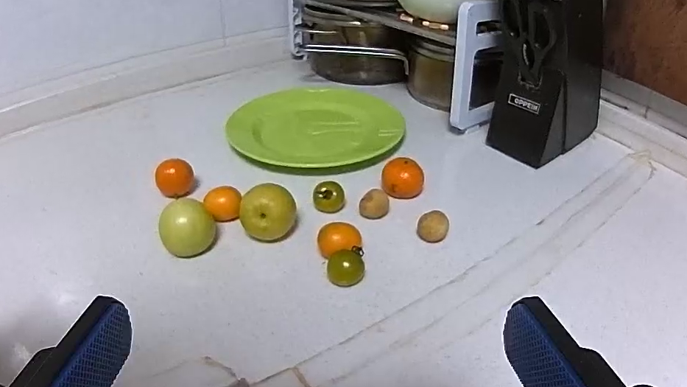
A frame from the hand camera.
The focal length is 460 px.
Which way the orange located at (x=403, y=177) moves to reach the green plate located at (x=293, y=127), left or right in the image: left.
the on-screen vertical direction for getting the green plate located at (x=293, y=127) to the green apple located at (x=268, y=207) is down
compared to the green apple located at (x=268, y=207), the orange located at (x=403, y=177) is more to the right in this shot.
